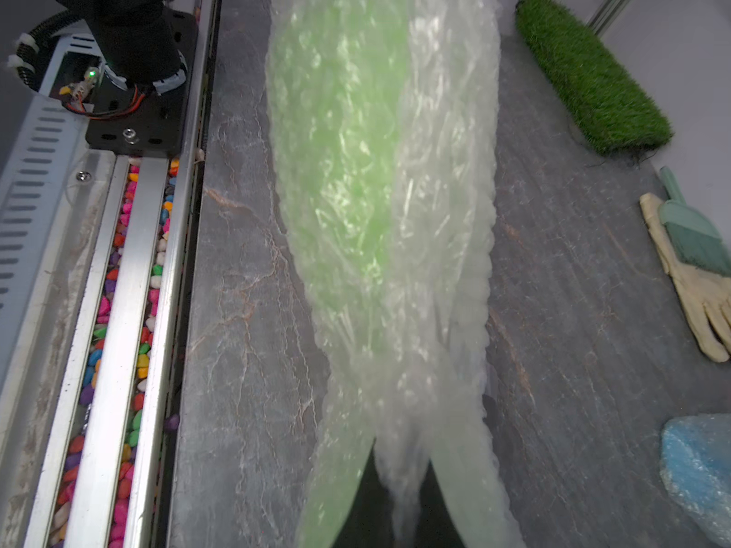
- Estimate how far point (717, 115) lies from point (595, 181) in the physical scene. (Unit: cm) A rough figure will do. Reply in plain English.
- The Euclidean distance from point (595, 181) to point (717, 115) measures 23 cm.
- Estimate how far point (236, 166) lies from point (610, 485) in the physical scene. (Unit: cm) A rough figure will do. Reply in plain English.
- The Euclidean distance from point (610, 485) to point (236, 166) measures 47 cm.
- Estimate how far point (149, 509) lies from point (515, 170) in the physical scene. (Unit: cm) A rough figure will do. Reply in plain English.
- The Euclidean distance from point (515, 170) to point (149, 509) measures 49 cm.
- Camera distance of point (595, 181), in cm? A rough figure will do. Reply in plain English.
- Point (595, 181) sits 45 cm from the camera.
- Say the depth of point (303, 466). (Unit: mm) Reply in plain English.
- The depth of point (303, 466) is 236 mm.
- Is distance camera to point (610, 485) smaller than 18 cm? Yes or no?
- No.
